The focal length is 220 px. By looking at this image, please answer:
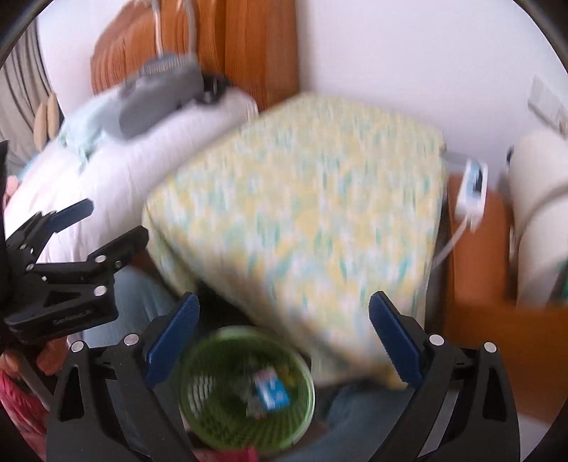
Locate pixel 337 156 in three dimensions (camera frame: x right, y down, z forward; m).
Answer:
(0.087, -0.125, 0.334)

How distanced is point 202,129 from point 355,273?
14.93 inches

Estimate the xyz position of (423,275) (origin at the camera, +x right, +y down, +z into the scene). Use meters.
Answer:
(0.157, 0.047, 0.207)

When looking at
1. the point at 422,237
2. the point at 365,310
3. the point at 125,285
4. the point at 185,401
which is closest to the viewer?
the point at 365,310

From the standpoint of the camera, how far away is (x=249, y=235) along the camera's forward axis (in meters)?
0.250

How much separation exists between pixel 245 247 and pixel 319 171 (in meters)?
0.160

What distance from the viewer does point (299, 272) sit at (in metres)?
0.220

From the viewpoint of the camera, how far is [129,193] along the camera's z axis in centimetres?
29.6

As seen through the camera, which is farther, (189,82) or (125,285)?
(189,82)

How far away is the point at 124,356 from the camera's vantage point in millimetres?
49

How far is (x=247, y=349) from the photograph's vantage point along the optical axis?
50.1 centimetres

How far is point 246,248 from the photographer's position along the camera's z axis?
0.786 ft

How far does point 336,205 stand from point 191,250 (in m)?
0.198

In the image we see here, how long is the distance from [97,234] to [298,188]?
326 millimetres

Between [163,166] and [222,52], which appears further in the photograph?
[222,52]

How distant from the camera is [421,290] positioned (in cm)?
20.6

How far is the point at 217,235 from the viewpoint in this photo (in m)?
0.253
